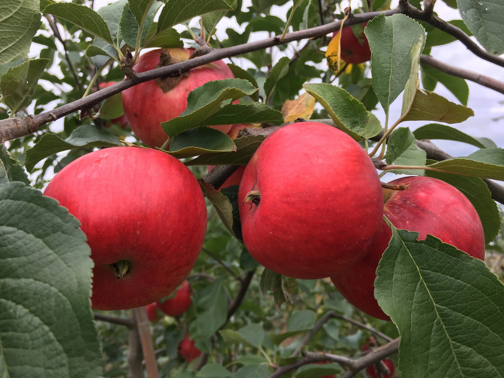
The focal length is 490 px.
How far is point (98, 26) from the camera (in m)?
0.27
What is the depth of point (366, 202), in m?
0.23
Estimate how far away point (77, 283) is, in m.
0.20
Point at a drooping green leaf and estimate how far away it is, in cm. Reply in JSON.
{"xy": [391, 53], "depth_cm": 28.6}
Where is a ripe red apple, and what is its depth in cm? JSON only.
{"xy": [134, 221], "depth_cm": 22.8}
